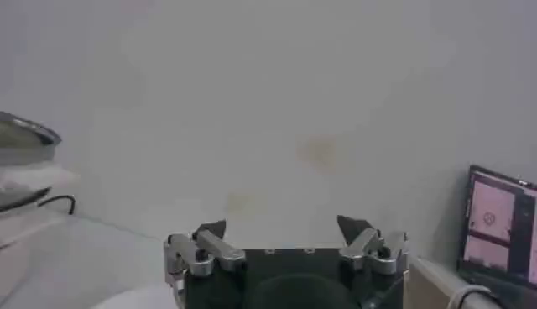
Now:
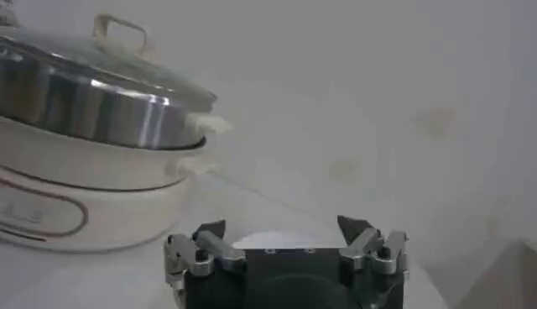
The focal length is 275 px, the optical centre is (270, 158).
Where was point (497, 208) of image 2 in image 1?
[380, 227]
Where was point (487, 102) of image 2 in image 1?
[359, 131]
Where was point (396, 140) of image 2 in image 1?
[285, 171]
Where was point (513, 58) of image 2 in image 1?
[374, 92]
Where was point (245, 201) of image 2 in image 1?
[129, 249]
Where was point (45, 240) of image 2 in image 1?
out of view
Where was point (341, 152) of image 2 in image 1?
[233, 186]
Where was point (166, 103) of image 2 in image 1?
out of view
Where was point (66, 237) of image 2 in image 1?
out of view
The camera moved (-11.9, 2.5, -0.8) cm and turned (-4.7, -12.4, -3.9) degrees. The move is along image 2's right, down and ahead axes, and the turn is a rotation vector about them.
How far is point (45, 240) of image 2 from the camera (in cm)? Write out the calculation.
In image 1: out of view, so can't triangulate
Depth by eye ~ 31.0 cm
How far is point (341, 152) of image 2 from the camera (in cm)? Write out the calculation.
In image 1: (233, 186)
Lens distortion: small
Corrected for the turn = (233, 186) rotated by (4.7, 12.4, 3.9) degrees = (292, 163)
Parallax in x = 292 - 341 = -49 px
Pixels from centre = 292 - 270 = 22 px
Depth = (focal length * move right - pixels from centre * move ahead) / parallax = (275 * (-11.9) - 22 * (-0.8)) / (-49) = (-3272.5 - (-17.6)) / (-49) = -3254.9 / (-49) = 66.4 cm
